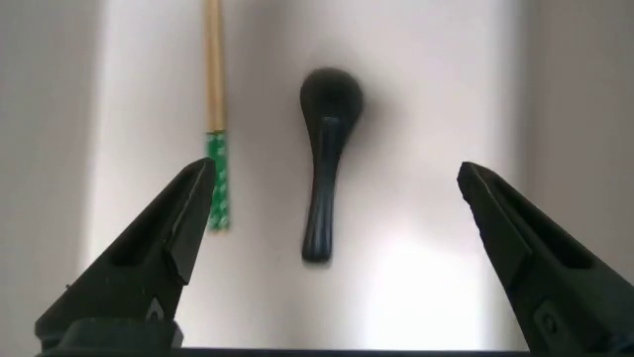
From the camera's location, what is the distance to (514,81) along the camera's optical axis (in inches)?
9.38

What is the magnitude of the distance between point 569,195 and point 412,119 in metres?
0.11

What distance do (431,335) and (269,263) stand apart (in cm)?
13.5

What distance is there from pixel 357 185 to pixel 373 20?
0.427ft

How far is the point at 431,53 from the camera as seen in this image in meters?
0.25

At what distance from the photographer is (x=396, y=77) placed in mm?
253

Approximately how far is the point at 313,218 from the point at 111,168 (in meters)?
0.16

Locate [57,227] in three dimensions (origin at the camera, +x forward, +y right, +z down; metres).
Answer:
(0.230, -0.183, 0.036)

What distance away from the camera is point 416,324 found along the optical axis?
246mm

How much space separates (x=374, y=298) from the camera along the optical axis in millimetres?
248

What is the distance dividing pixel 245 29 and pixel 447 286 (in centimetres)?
25.4

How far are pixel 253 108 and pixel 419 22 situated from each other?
0.15 m

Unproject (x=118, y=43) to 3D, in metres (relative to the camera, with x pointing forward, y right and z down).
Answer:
(0.250, -0.152, -0.104)

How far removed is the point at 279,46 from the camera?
0.26 m

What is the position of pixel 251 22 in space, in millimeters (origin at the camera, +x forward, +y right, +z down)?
(255, -50, -123)

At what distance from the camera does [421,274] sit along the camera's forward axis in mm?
249

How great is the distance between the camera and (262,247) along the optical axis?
252 mm

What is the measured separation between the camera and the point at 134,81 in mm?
251
